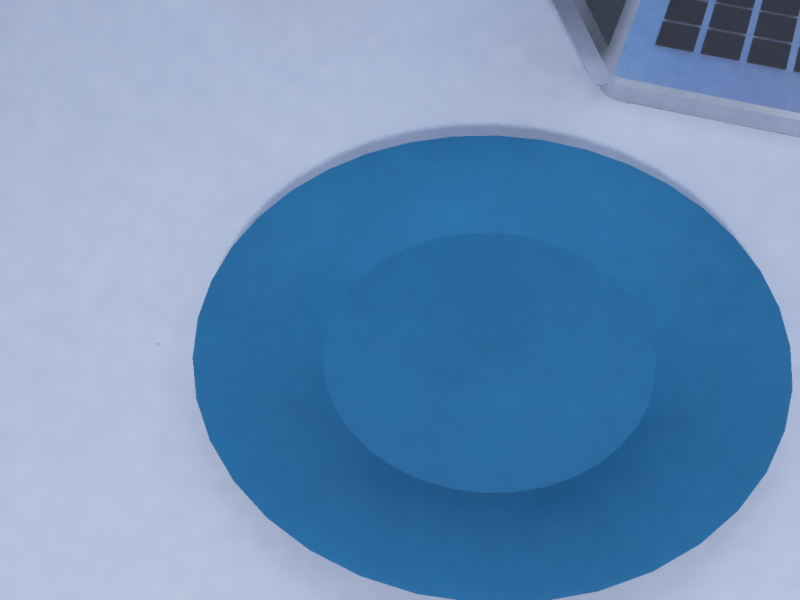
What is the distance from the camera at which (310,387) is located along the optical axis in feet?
1.329

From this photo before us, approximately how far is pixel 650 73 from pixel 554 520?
0.707ft

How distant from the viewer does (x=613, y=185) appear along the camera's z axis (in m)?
0.456

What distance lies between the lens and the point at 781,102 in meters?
0.487

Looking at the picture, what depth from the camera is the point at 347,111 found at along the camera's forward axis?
1.662ft

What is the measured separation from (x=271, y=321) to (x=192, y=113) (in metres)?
0.130

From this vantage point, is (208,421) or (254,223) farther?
(254,223)

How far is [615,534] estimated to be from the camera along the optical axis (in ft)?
1.182

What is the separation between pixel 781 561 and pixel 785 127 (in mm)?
194

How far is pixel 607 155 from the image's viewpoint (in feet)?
1.594

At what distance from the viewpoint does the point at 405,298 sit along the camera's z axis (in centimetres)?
43.3

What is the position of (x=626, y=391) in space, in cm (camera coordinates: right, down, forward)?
(7.5, 3.0, 40.4)

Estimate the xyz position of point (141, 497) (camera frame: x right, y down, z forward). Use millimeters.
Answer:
(-82, 62, 386)

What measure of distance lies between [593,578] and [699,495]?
0.045m

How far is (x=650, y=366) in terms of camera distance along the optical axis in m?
0.411

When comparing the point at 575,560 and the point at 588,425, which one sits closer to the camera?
the point at 575,560

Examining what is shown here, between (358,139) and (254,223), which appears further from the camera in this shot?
(358,139)
